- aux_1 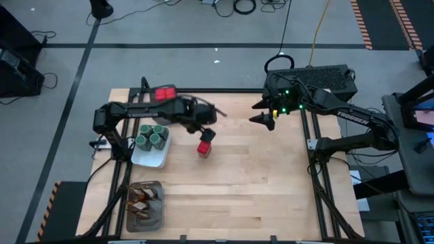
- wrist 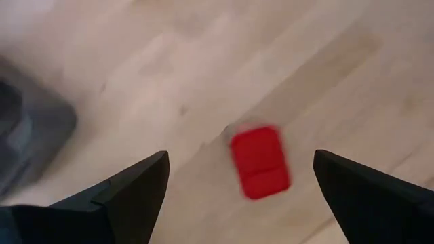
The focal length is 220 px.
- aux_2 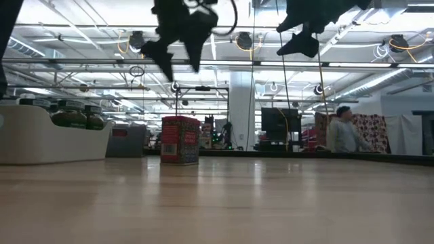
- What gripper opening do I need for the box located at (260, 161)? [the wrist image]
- approx. 4.9 centimeters
